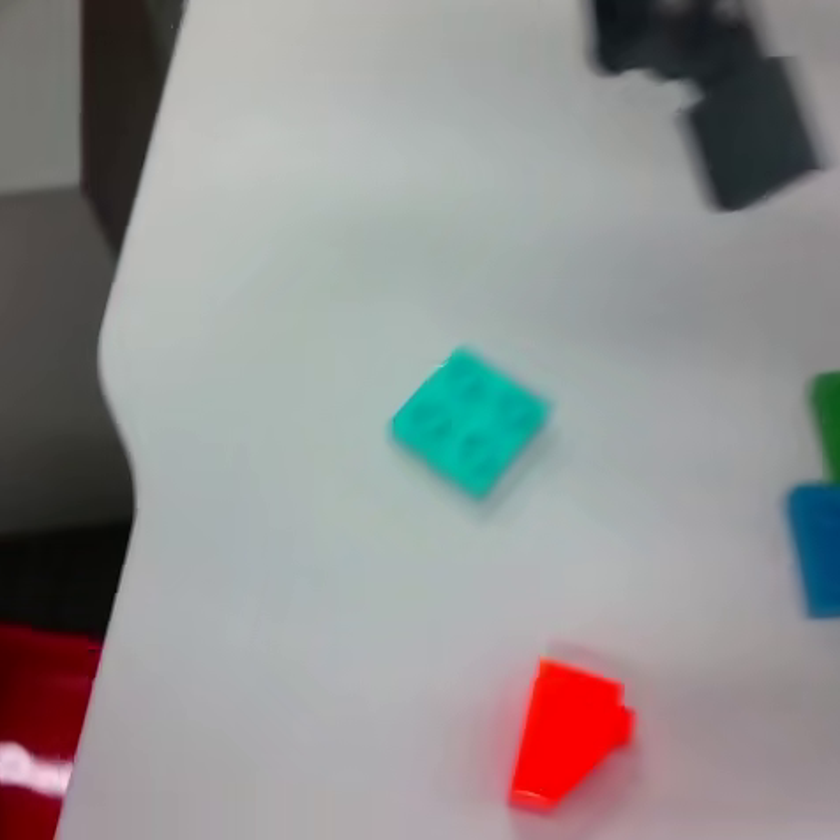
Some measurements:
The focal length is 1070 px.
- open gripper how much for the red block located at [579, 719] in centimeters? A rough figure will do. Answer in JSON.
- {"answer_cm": 2}
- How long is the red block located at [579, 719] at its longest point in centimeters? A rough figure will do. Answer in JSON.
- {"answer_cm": 3}
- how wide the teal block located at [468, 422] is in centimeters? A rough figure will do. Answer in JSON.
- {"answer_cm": 3}
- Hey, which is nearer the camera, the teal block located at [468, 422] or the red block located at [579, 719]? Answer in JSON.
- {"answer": "red block"}
